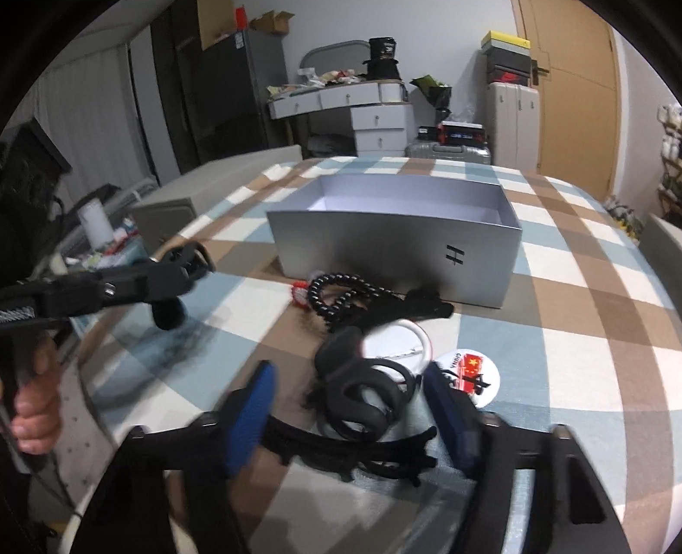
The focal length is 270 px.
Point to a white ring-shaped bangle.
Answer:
(421, 336)

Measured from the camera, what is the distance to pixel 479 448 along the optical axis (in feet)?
0.19

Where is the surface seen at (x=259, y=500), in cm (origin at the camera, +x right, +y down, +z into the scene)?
(-4.0, 10.4, 8.8)

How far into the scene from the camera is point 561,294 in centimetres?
16.4

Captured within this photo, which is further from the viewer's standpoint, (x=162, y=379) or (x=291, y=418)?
(x=162, y=379)

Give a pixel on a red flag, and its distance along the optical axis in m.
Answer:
(468,371), 0.126 m

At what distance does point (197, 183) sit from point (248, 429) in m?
0.57

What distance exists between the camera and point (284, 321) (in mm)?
188

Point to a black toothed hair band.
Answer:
(343, 445)

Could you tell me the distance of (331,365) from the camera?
0.388ft

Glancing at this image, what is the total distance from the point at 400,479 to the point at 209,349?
15.2cm

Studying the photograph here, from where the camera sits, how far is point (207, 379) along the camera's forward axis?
0.15m

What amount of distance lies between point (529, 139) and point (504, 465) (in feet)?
5.51

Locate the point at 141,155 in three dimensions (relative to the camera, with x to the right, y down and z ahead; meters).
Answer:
(-2.365, -1.489, 2.257)

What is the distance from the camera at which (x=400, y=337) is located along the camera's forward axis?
152mm

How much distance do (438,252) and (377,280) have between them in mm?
53

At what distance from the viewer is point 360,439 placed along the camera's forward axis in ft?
0.34

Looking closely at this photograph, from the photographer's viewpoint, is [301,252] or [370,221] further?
[301,252]

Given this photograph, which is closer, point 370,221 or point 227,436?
point 227,436

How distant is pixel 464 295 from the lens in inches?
6.88
